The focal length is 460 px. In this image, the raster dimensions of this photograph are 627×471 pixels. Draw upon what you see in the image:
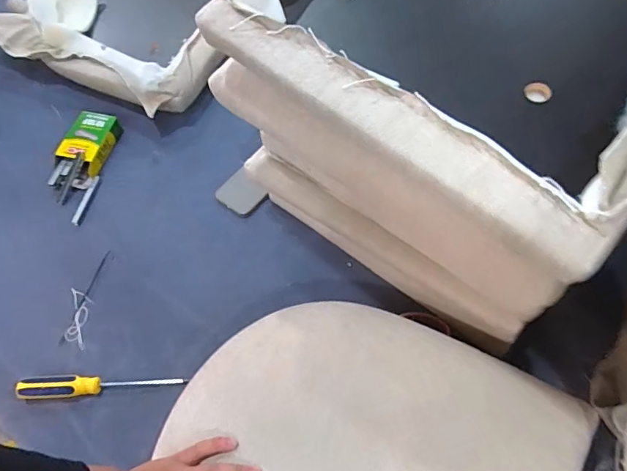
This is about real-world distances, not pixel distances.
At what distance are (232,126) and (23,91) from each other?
0.50 meters

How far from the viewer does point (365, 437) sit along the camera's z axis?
1.752 feet

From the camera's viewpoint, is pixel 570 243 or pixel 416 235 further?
pixel 416 235

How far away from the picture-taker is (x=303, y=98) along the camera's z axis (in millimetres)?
453

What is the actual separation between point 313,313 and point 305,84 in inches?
12.94

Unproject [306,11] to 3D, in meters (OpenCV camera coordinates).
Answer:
(-0.007, -0.240, 0.496)

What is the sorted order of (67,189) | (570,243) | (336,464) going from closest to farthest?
(570,243) < (336,464) < (67,189)

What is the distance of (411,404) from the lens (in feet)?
1.78

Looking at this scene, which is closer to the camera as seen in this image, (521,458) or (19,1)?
(521,458)

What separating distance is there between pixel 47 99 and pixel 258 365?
0.78 metres

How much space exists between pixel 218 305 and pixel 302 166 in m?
0.26

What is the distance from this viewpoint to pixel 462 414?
523 millimetres

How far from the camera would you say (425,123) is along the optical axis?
0.41 metres

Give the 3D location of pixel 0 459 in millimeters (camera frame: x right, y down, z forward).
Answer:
(-304, 217, 450)

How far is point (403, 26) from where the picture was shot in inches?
18.56

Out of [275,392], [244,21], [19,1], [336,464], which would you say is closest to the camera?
[244,21]

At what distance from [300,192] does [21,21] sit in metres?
0.76

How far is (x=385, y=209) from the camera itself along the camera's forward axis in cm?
58.0

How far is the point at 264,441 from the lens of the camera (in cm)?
56.1

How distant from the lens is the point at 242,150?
871mm

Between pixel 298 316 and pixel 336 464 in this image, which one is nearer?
pixel 336 464

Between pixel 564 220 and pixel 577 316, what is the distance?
417 mm

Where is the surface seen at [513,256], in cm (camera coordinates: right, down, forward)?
(18.0, 1.9, 42.1)
